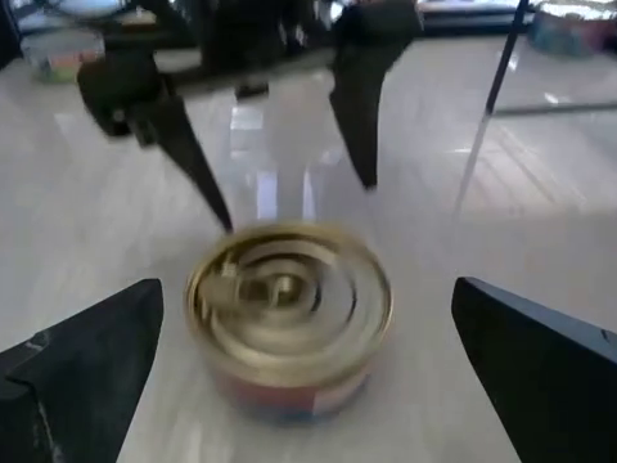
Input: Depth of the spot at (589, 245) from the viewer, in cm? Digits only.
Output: 25.8
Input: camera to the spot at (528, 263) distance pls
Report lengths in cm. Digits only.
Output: 24.5
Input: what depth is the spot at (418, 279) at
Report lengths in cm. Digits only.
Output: 23.4
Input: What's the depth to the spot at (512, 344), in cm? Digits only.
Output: 8.8
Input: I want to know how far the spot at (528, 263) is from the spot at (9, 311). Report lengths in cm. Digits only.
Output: 28.7
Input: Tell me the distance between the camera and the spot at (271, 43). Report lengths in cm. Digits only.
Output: 21.4
